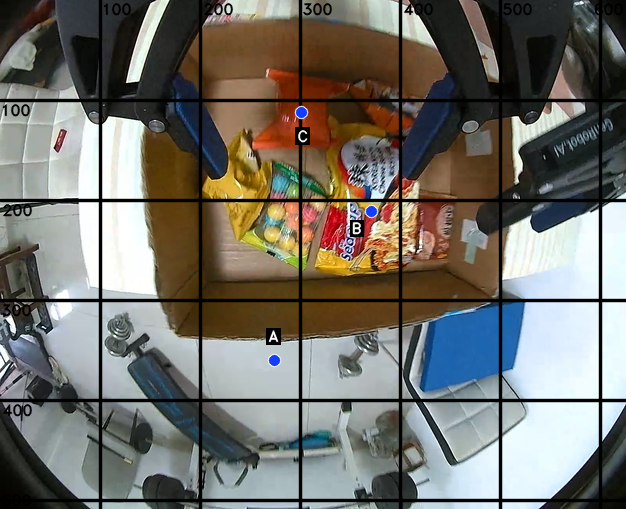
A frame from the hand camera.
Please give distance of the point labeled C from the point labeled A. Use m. Somewhere around 1.166 metres.
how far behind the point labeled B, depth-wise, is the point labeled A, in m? Around 0.866 metres, I think.
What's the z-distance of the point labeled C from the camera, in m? It's roughly 0.212 metres from the lens.
